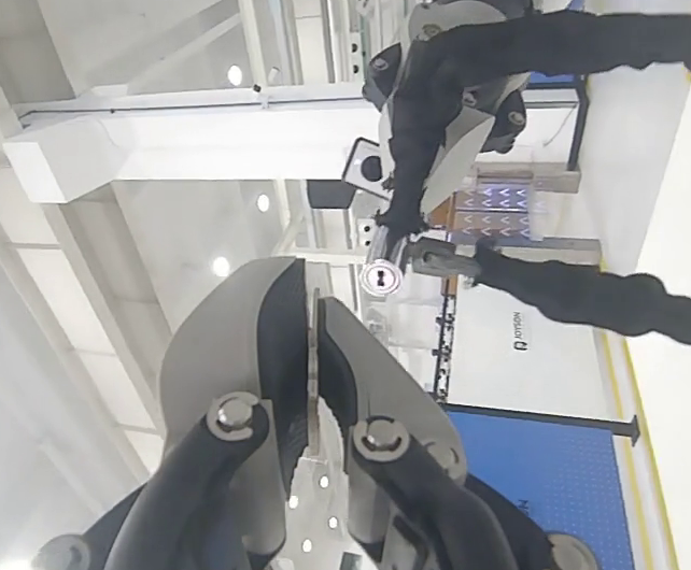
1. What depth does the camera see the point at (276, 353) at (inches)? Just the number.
4.3
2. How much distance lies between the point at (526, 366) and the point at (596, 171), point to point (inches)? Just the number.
60.7
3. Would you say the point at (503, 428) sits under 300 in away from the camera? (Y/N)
Y.
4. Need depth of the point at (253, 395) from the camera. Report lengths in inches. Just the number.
3.9
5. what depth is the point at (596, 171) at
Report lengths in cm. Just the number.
370.0
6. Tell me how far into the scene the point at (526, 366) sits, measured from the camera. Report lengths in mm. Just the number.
3167
